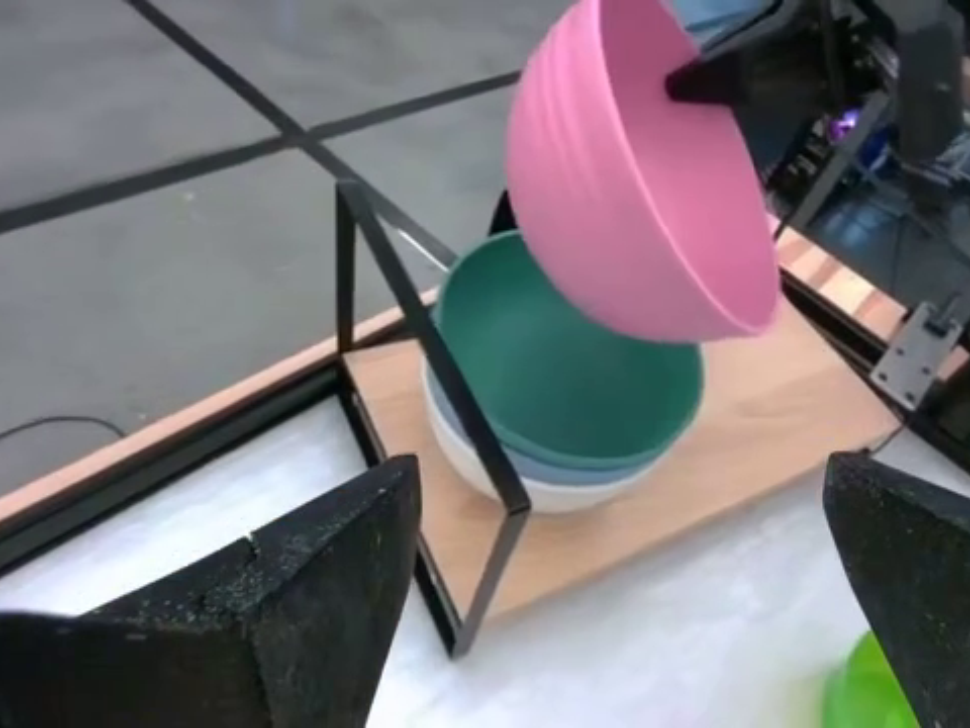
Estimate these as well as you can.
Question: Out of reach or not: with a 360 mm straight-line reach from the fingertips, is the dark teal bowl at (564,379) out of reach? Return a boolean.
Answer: false

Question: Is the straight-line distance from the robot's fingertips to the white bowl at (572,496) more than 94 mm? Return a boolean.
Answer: true

